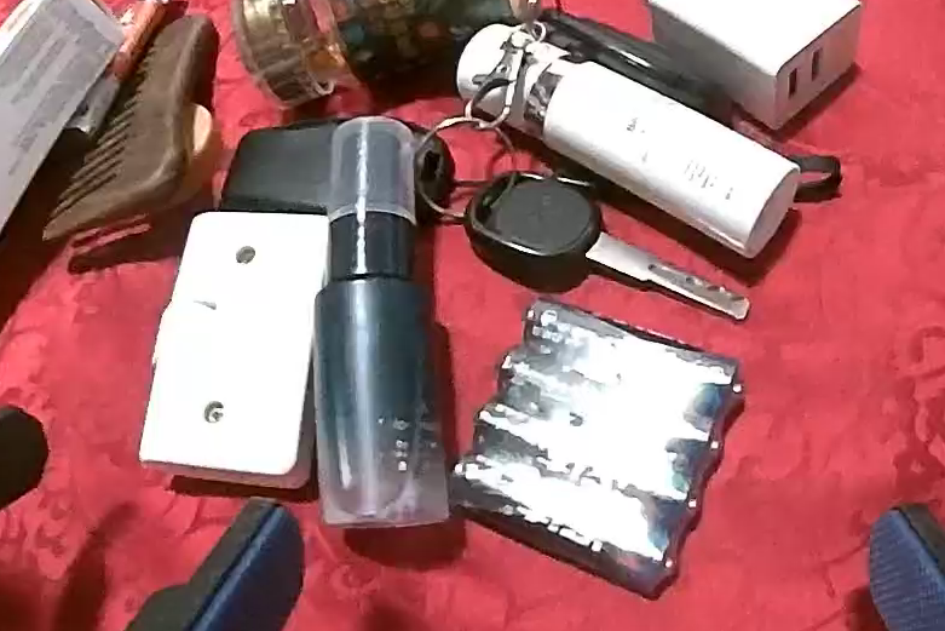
Excluding the object nearer the left edge of the view, which one remains, the white charger or the dark spray bottle seen at [379, 325]?
the white charger
If a divider were set up midway between the car key seen at [542, 234] and the white charger, which compartment would the white charger end up in, from the camera's view: right or left?
right
Right or left: which direction should I push the white tube to widen its gap from the photo's centre line?
right
Suppose something hits the battery pack on the side opposite the dark spray bottle seen at [379, 325]. Does the battery pack move right or left in the image?
left
Would the white tube have to move rightward in the picture to reach its centre?
no
Suppose the image is rotated 180 degrees. Which of the white tube or the battery pack would end up nearer the top edge?
the battery pack
